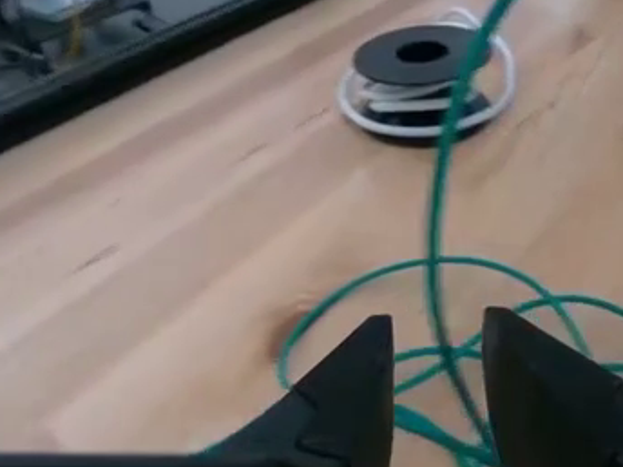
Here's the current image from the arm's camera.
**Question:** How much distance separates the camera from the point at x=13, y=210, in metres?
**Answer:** Its depth is about 0.291 m.

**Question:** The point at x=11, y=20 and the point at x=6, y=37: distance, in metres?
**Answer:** My estimate is 0.076 m.

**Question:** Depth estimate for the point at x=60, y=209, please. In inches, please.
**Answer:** Approximately 11.3 in.

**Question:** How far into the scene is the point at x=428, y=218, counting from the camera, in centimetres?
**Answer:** The camera is 23.4 cm from the point at x=428, y=218.

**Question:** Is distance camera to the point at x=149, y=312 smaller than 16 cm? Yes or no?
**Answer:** No

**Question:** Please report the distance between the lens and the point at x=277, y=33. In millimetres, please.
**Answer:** 421 mm, roughly.

